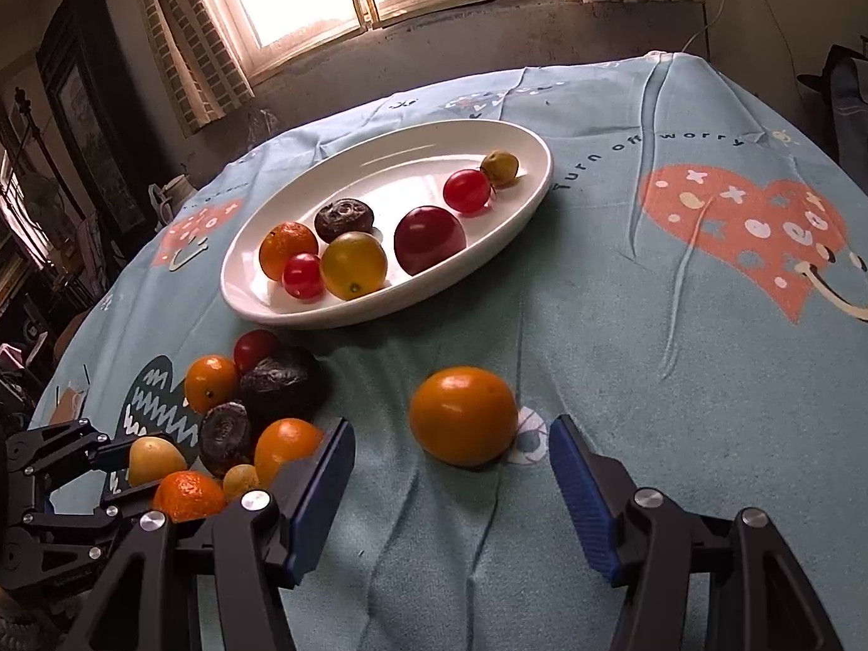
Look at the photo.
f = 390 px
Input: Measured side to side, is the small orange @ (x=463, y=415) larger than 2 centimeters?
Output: Yes.
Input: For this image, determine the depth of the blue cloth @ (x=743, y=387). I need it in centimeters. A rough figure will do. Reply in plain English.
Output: In camera coordinates, the blue cloth @ (x=743, y=387) has a depth of 12 centimeters.
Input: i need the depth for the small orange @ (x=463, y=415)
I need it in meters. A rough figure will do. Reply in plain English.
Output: The small orange @ (x=463, y=415) lies at roughly 0.13 meters from the camera.
